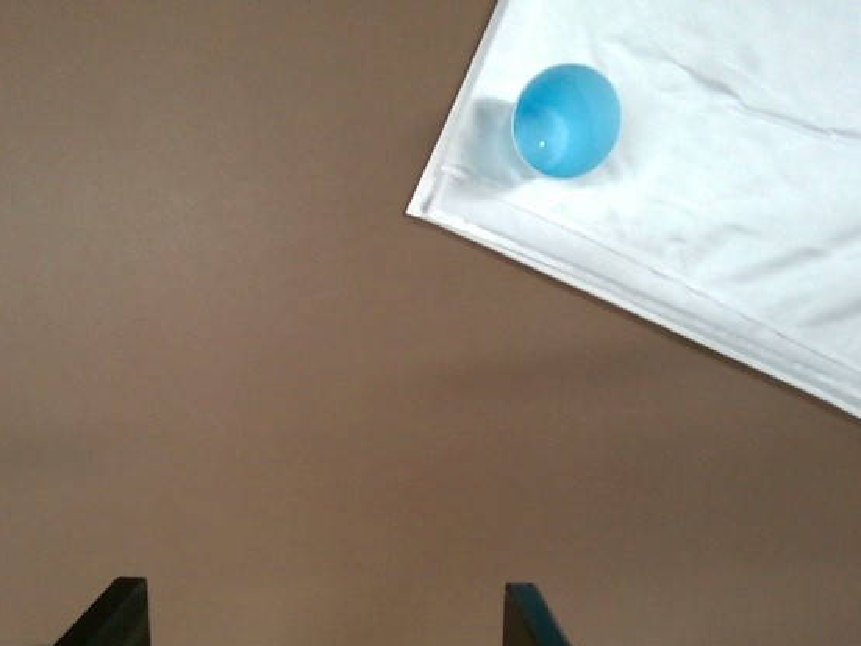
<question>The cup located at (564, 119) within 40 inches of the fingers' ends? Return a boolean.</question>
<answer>True</answer>
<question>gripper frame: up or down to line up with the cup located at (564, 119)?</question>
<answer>Up</answer>
